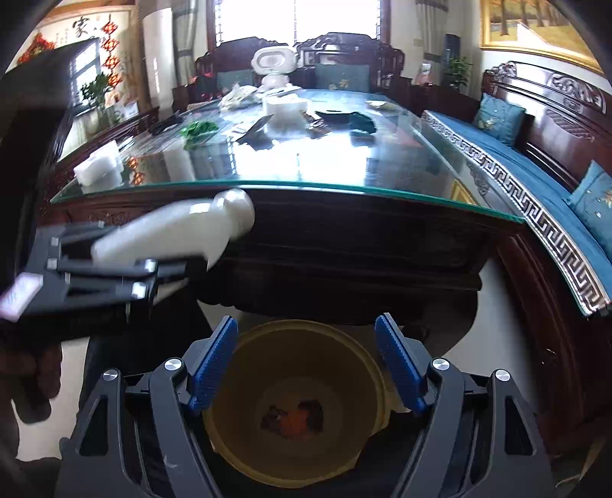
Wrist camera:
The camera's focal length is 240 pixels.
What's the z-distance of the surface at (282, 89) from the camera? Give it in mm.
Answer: 736 mm.
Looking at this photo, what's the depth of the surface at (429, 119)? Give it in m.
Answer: 1.250 m.
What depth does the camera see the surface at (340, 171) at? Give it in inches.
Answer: 10.5 in.
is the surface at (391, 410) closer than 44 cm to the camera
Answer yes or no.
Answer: Yes.
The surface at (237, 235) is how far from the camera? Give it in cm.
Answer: 18.1 cm.
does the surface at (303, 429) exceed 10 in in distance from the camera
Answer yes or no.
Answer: Yes.
